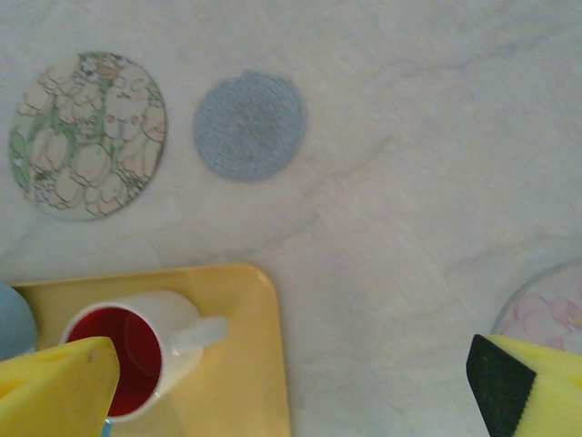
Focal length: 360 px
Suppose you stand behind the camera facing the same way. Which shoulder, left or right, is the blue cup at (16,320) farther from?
Right
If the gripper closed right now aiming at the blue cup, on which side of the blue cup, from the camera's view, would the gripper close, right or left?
Right
